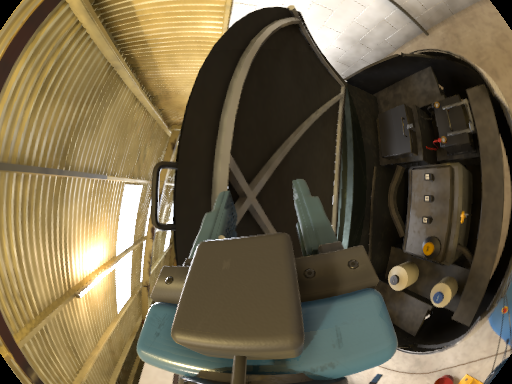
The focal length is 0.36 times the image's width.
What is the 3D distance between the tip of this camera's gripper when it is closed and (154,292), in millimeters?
114

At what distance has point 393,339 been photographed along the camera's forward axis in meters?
0.031

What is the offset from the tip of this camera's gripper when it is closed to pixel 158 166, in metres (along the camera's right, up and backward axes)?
(-0.126, 0.037, -0.043)

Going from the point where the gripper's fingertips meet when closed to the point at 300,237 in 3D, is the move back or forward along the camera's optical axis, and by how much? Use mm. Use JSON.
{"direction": "back", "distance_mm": 35}

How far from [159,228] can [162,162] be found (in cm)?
8.3

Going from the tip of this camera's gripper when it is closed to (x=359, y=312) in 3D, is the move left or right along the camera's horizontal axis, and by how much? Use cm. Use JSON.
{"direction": "right", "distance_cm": 2.7}

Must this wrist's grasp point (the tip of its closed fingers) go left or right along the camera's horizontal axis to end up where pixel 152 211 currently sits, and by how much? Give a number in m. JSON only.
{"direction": "left", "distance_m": 0.134}

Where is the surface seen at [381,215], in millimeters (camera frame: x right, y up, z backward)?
(845, -158, -1021)

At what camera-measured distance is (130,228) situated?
3.606 meters

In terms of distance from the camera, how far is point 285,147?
1.519 ft

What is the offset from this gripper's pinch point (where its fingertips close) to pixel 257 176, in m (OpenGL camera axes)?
(-0.003, 0.038, -0.223)

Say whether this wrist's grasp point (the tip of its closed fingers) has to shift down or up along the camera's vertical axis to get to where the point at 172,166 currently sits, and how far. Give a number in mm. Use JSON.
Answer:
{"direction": "up", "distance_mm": 38}

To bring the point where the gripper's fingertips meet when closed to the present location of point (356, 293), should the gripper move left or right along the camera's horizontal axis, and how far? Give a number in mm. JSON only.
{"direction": "right", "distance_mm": 28}

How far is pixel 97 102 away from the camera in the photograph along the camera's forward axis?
1526 mm

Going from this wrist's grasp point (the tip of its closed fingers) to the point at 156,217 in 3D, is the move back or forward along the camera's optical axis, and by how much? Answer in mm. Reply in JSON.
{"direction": "forward", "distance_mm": 43}

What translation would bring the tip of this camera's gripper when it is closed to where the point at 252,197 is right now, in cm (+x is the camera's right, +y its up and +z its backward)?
(-1.3, -0.5, -18.9)

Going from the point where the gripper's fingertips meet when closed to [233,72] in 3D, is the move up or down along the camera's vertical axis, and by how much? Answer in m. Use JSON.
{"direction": "up", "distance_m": 0.223}

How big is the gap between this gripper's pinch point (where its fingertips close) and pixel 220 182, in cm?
12.9
